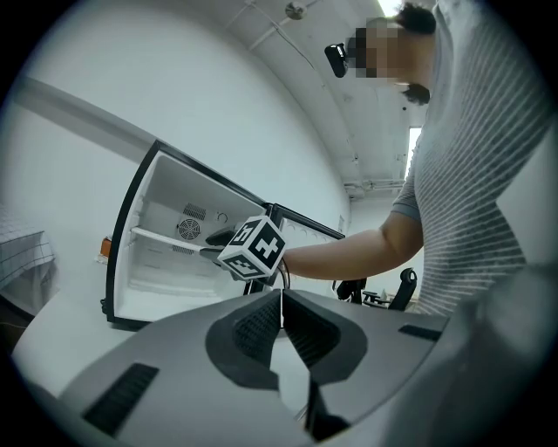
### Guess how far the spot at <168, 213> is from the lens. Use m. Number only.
0.39

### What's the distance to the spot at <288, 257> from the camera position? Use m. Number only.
0.27

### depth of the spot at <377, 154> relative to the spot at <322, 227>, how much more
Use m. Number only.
1.50

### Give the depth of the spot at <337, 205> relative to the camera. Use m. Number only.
2.71

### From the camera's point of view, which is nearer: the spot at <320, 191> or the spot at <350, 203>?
spot at <320, 191>

